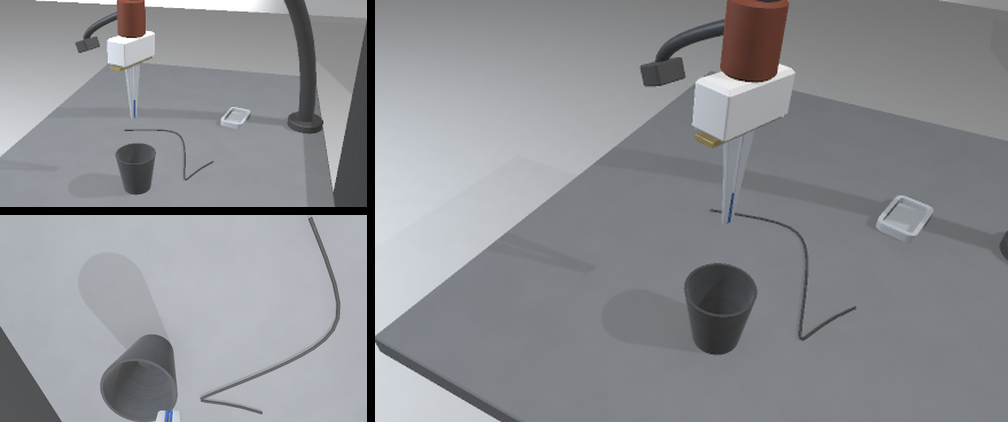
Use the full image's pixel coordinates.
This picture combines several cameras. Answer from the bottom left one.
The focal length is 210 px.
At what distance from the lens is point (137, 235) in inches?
9.26

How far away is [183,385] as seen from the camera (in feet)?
0.999

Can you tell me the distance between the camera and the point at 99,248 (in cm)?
24.2

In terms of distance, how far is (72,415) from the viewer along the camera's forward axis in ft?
1.105

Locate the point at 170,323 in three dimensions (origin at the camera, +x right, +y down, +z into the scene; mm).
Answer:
(-17, 6, 271)

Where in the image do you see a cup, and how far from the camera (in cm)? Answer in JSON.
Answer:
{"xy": [141, 380], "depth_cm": 27.3}

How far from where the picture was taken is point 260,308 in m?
0.257

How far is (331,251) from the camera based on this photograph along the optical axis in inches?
9.05

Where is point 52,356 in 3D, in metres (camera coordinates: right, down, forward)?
(-0.187, 0.054, 0.299)

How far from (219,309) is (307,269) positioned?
0.108m

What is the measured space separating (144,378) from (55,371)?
0.460 ft

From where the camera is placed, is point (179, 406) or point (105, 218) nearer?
point (105, 218)

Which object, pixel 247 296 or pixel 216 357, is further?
pixel 216 357

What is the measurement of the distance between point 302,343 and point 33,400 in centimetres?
57.2

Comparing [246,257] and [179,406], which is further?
[179,406]

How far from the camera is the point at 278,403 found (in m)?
0.306

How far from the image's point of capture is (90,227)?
0.235 m

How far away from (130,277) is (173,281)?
53 mm
